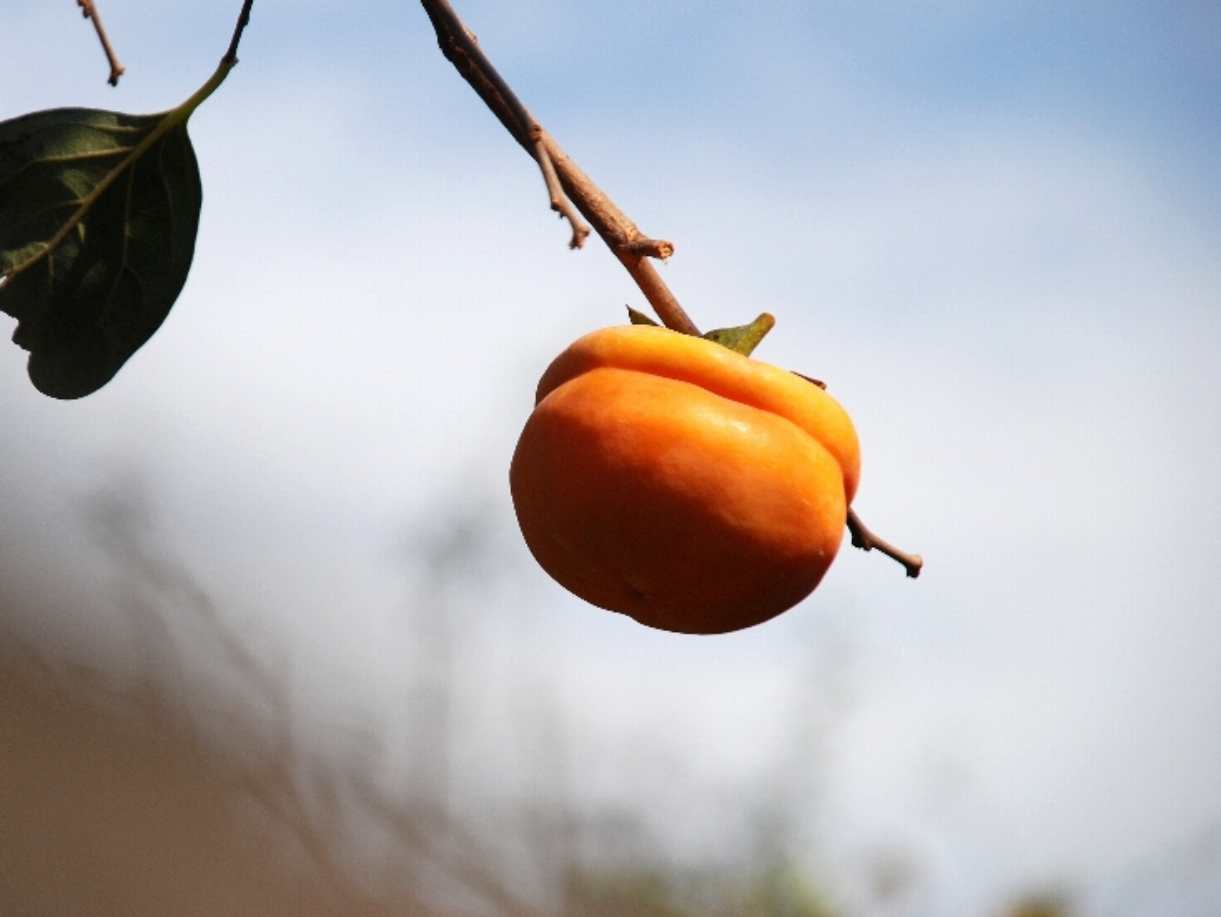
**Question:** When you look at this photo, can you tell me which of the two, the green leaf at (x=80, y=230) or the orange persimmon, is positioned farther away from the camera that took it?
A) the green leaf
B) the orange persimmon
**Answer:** A

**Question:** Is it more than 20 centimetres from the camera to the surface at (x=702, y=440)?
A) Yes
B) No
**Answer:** A

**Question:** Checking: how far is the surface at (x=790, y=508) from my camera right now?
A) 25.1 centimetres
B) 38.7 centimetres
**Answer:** B

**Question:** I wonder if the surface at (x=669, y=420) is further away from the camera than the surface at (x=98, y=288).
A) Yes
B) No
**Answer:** B

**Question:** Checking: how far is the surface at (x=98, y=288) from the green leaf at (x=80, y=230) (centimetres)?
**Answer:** 1.4 centimetres.

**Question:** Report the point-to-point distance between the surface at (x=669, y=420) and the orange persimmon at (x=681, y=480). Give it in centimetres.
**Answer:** 1.2 centimetres.

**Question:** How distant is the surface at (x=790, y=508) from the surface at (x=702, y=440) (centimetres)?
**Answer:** 2.1 centimetres.

